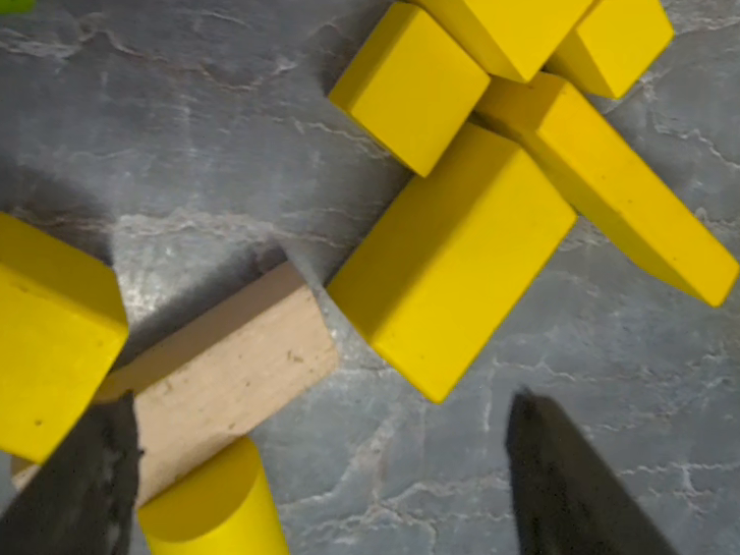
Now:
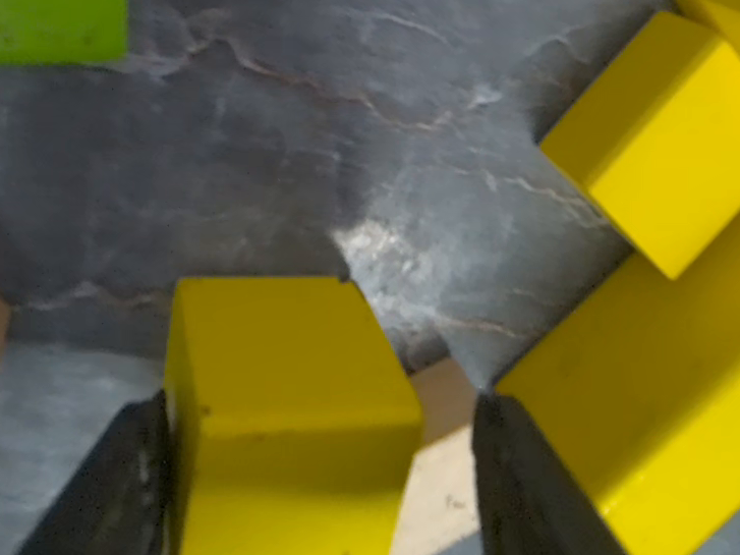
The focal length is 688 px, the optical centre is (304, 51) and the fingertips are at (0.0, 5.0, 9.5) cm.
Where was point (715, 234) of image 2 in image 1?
[447, 144]
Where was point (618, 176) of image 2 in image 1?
[367, 102]
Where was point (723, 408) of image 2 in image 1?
[455, 251]
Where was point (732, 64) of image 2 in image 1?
[431, 25]
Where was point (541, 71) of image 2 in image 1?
[321, 46]
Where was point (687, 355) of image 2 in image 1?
[432, 224]
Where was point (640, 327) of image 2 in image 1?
[408, 216]
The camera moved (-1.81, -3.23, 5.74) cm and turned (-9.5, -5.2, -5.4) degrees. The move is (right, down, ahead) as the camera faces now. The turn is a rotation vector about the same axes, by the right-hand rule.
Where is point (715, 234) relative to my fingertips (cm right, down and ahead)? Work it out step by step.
Match in image 1: (447, 144)
Lens distortion: small
With the camera's turn undone = (447, 144) rotated by (9.5, 5.2, 5.4) degrees = (508, 46)
Shift in x = 508 - 715 = -207 px
Pixels from centre = 508 - 304 = 204 px
Depth = (focal length * move right - pixels from centre * move ahead) / shift = (688 * (-1.81) - 204 * 5.74) / (-207) = (-1245.28 - 1170.96) / (-207) = -2416.24 / (-207) = 11.7 cm
Right of the camera ≈ 7.0 cm
Down from the camera ≈ 2.9 cm
From the fingertips = (right, down, depth) - fingertips = (7.0, 2.9, 11.7) - (0.0, 5.0, 9.5) = (7.0, -2.1, 2.2) cm
If I closed now, would that point be between the fingertips? no
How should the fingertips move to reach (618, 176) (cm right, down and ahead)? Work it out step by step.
Match in image 1: (367, 102)
Lens distortion: small
With the camera's turn undone = (367, 102) rotated by (9.5, 5.2, 5.4) degrees = (431, -4)
Shift in x = 431 - 618 = -187 px
Pixels from centre = 431 - 304 = 127 px
Depth = (focal length * move right - pixels from centre * move ahead) / shift = (688 * (-1.81) - 127 * 5.74) / (-187) = (-1245.28 - 728.98) / (-187) = -1974.26 / (-187) = 10.6 cm
Right of the camera = (x - centre x) * depth / focal length = (618 - 304) * 10.6 / 688 = 4.8 cm
Down from the camera = (y - centre y) * depth / focal length = (176 - 51) * 10.6 / 688 = 1.9 cm
From the fingertips = (right, down, depth) - fingertips = (4.8, 1.9, 10.6) - (0.0, 5.0, 9.5) = (4.8, -3.1, 1.1) cm
If I closed now, would that point be between the fingertips? no
